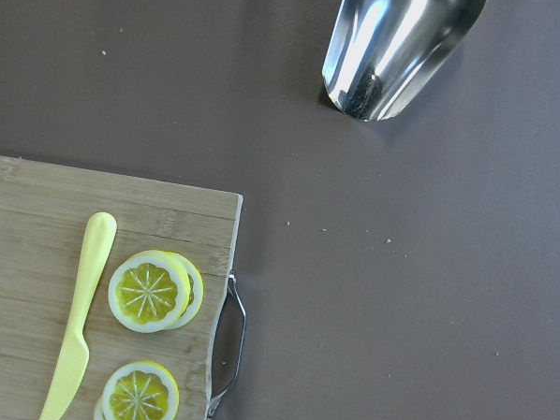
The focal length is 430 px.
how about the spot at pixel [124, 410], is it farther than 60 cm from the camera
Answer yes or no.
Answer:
no
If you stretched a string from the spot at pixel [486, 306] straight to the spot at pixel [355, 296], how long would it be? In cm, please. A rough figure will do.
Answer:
I get 10 cm.
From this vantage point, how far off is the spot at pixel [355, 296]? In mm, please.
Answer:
Its depth is about 347 mm.
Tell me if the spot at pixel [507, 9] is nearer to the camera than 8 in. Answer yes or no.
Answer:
no
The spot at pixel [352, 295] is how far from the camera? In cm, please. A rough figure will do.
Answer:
Around 35 cm.
